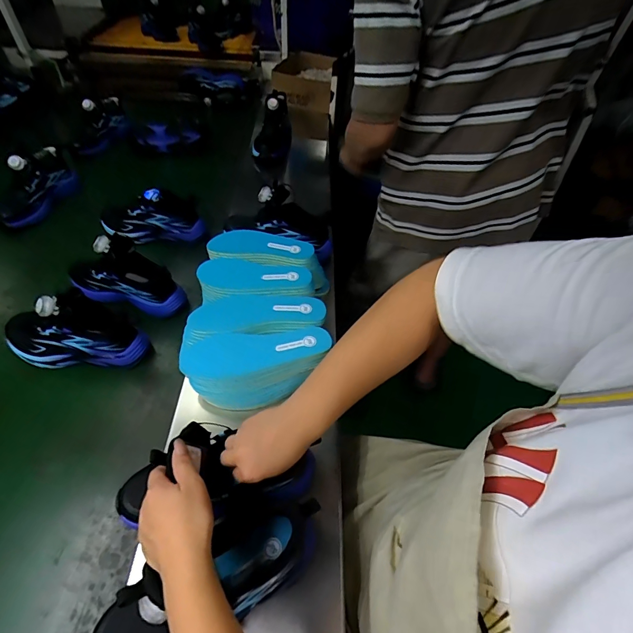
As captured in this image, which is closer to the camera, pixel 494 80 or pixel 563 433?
pixel 563 433

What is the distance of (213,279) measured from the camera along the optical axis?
60.7cm

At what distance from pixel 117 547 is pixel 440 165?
81.3cm

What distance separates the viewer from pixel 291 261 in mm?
644

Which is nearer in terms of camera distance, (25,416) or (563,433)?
(563,433)

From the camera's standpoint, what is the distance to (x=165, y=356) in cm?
62.3

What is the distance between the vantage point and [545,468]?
19.9cm

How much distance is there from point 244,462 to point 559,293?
307 millimetres

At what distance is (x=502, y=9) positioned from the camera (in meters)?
0.54

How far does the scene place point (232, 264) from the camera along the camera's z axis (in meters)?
0.64

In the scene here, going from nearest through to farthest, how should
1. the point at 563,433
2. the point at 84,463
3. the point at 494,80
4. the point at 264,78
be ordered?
the point at 563,433
the point at 84,463
the point at 494,80
the point at 264,78

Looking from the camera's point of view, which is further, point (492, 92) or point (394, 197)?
point (394, 197)

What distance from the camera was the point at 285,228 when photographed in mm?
697

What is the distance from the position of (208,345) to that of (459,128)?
59.4 cm

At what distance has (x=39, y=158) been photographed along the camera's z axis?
0.82m

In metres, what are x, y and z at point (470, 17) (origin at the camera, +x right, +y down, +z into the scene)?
(0.228, -0.442, 0.541)

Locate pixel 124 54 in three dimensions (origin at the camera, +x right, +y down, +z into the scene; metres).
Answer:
(-0.678, -0.925, 1.292)

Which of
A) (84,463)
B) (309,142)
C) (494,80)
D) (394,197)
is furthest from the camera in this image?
(309,142)

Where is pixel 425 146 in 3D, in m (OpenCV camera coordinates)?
(0.218, -0.339, 0.730)

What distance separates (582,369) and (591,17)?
0.70m

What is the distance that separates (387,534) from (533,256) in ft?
0.98

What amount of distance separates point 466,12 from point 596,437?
0.62 m

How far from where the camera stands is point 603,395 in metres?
0.20
